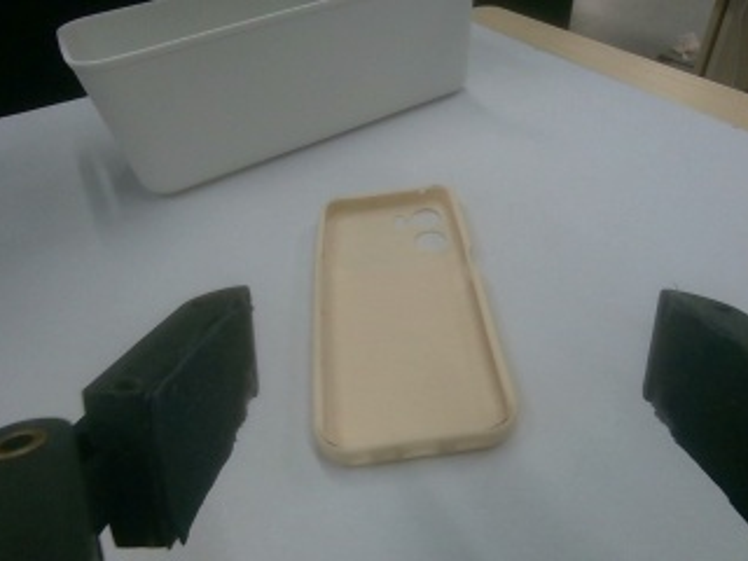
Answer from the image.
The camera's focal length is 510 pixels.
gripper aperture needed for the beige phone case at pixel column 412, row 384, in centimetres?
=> Side to side, the width of the beige phone case at pixel column 412, row 384 is about 8.3 cm.
